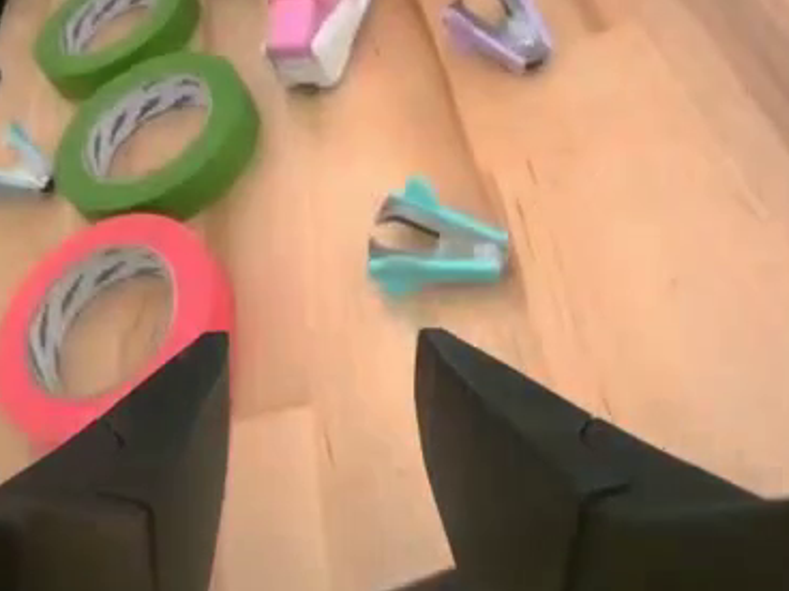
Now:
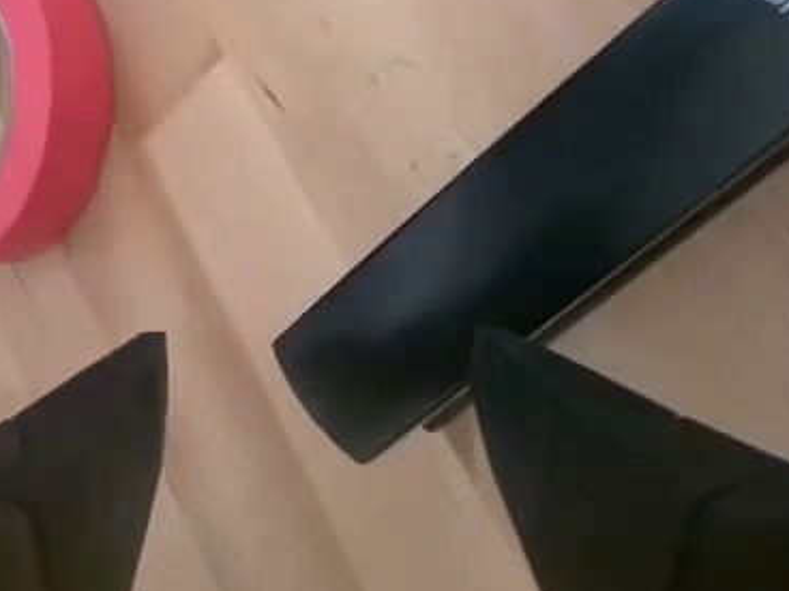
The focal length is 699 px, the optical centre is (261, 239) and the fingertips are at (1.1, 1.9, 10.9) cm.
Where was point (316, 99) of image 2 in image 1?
[358, 471]
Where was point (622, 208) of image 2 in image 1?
out of view
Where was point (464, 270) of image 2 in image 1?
out of view
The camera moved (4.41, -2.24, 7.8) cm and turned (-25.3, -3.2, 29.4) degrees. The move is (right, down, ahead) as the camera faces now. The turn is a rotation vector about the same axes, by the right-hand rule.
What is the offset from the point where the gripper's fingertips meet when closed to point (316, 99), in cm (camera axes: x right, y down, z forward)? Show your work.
Same point in image 1: (358, 471)
Lens distortion: small
With the camera's turn undone = (358, 471) rotated by (25.3, 3.2, -29.4) degrees = (416, 82)
Parallax in x = 416 - 316 = 100 px
Pixels from centre = 416 - 261 = 155 px
Depth = (focal length * move right - pixels from centre * move ahead) / parallax = (699 * 4.41 - 155 * 7.8) / 100 = (3082.59 - 1209) / 100 = 1873.59 / 100 = 18.7 cm
Right of the camera = (x - centre x) * depth / focal length = (316 - 261) * 18.7 / 699 = 1.5 cm
Down from the camera = (y - centre y) * depth / focal length = (99 - 239) * 18.7 / 699 = -3.7 cm
Offset = (right, down, depth) - fingertips = (1.5, -3.7, 18.7) - (1.1, 1.9, 10.9) = (0.4, -5.6, 7.8) cm
Would closing now pinch that exact spot? no
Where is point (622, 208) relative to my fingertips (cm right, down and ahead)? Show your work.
Same point in image 1: out of view, so can't triangulate
Depth: about 11.0 cm
Right of the camera = (x - centre x) * depth / focal length = (622 - 261) * 11.0 / 699 = 5.7 cm
Down from the camera = (y - centre y) * depth / focal length = (208 - 239) * 11.0 / 699 = -0.5 cm
Offset = (right, down, depth) - fingertips = (5.7, -0.5, 11.0) - (1.1, 1.9, 10.9) = (4.6, -2.4, 0.1) cm
Would closing now pinch that exact spot? no
